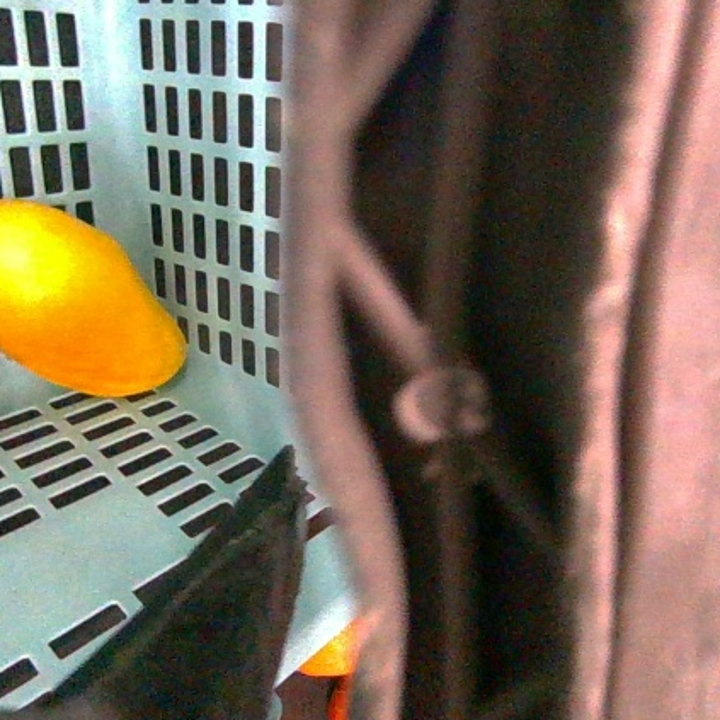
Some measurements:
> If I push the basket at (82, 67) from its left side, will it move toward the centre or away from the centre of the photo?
Toward the centre.
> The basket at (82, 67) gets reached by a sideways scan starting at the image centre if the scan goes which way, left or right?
Left.
